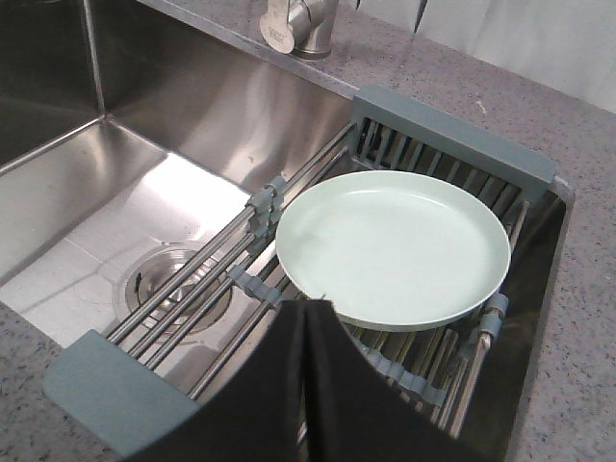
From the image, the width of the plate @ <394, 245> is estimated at 166 mm.
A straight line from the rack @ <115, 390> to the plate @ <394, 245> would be 233 mm long.
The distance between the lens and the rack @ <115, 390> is 204 mm.
